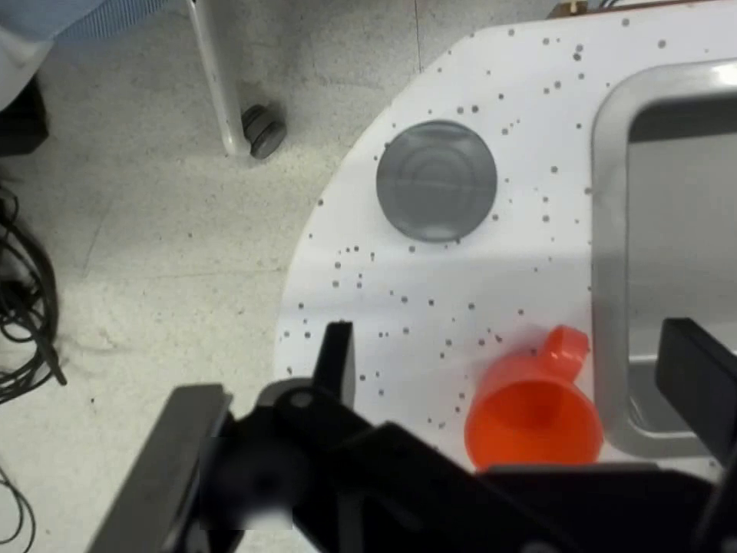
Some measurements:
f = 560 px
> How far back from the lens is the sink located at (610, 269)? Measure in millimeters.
approx. 246 millimeters
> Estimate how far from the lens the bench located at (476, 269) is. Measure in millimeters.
approx. 262 millimeters
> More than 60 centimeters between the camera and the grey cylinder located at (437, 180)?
no
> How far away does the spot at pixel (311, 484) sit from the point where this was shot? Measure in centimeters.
approx. 11.9 centimeters
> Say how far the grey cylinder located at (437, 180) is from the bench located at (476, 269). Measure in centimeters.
approx. 4.6 centimeters
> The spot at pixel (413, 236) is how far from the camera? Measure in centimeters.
approx. 26.1 centimeters
